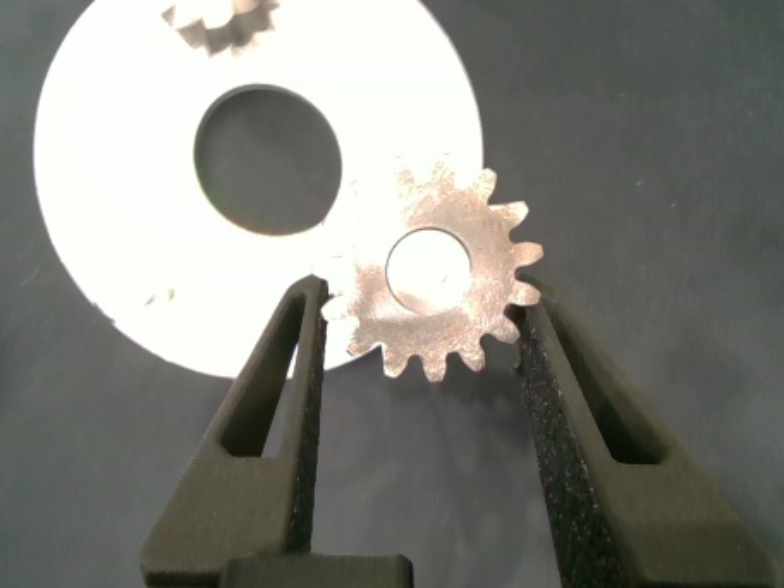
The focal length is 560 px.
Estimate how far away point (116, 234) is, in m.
0.18
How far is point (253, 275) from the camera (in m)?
0.18
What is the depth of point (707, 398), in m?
0.21
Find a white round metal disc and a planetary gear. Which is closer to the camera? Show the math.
White round metal disc: pixel (186, 275), depth ≈ 17.9 cm
Planetary gear: pixel (434, 205), depth ≈ 10.4 cm
Depths: 10.4 < 17.9
Closer: planetary gear
